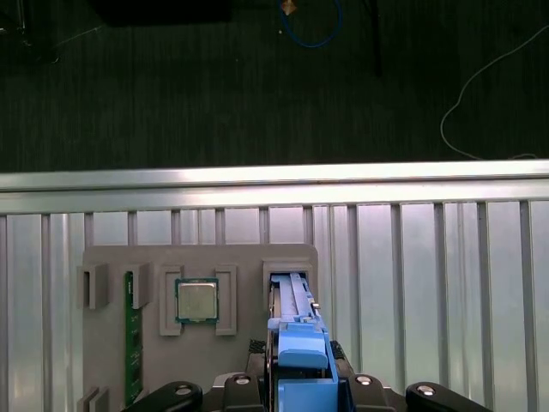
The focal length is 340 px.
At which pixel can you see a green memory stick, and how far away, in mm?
(131,334), 275 mm

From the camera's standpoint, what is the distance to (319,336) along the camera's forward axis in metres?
0.132

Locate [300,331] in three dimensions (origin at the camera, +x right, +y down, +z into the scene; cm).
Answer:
(1.0, 4.9, 13.6)

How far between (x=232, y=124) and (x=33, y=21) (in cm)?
75.2

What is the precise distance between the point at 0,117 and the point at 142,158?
1.626 feet

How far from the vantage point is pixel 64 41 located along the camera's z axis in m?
1.124

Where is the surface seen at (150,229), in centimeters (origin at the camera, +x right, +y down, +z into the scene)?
(-11.1, 1.8, 30.3)

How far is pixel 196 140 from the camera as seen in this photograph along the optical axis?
3.683ft

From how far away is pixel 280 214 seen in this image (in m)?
0.305

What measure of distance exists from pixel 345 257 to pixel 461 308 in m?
0.116

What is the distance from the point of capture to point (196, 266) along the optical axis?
29.2 cm

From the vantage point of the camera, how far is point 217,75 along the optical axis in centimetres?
112.8

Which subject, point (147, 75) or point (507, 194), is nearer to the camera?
point (507, 194)

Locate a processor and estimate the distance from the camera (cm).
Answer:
(196, 300), 28.2 cm

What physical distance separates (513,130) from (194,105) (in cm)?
108.8

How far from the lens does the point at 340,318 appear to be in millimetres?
303

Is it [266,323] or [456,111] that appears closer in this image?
[266,323]

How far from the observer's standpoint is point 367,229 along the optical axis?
0.306 meters

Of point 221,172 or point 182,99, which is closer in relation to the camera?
point 221,172
